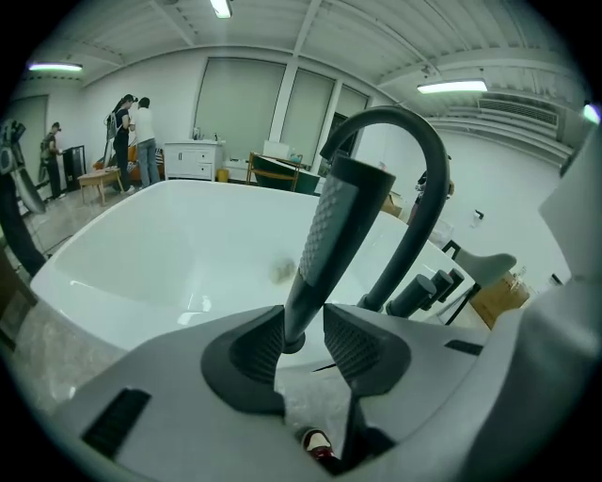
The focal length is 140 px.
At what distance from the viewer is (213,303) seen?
0.561 m

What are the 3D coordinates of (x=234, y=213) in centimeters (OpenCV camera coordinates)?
(-35.0, -13.4, 68.6)

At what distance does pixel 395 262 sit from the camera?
0.452 feet

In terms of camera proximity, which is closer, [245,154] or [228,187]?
[228,187]

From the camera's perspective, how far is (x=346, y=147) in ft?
9.084

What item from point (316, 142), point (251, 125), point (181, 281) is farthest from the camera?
point (316, 142)

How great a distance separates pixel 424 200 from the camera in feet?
0.364

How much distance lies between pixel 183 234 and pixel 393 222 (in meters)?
1.279

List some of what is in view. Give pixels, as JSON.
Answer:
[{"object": "shower head handle", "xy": [331, 231]}]

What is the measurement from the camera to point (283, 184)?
83.63 inches

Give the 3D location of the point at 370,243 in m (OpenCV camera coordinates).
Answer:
(0.480, 0.030, 0.958)

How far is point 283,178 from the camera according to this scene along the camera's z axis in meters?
1.846

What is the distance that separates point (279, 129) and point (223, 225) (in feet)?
8.348

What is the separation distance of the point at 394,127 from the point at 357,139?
1.045 meters

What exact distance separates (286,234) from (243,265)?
1.010ft

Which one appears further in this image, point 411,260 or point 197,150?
point 197,150

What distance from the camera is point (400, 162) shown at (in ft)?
9.703

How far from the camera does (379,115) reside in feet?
0.453
